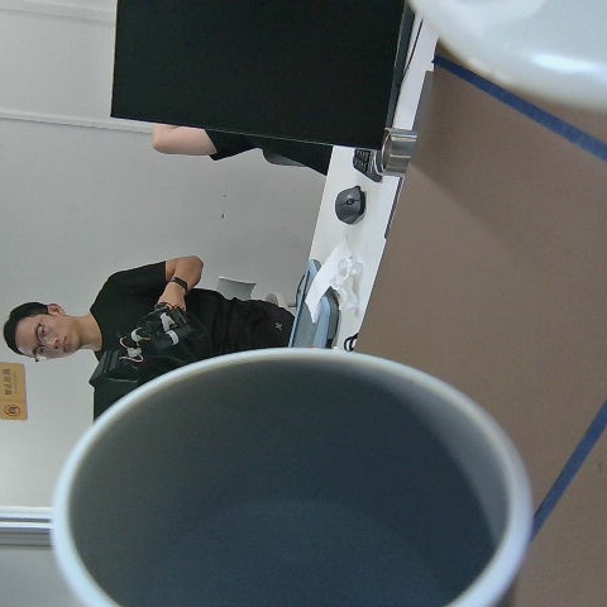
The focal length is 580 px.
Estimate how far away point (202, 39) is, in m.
0.635
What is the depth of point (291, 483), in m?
0.154
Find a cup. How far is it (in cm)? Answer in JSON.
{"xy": [302, 477], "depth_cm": 15.4}
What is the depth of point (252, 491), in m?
0.152
